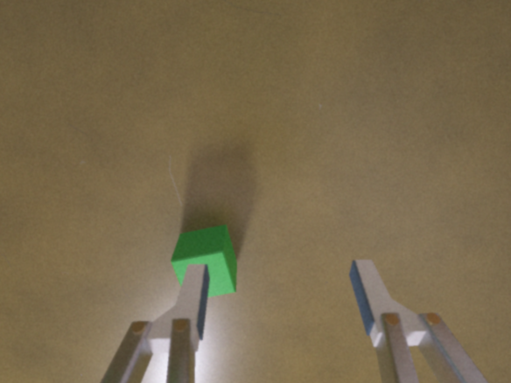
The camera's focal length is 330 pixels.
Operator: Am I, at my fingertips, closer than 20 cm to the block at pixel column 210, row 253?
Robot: yes
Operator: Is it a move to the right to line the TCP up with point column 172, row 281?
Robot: no
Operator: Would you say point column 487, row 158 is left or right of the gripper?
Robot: right
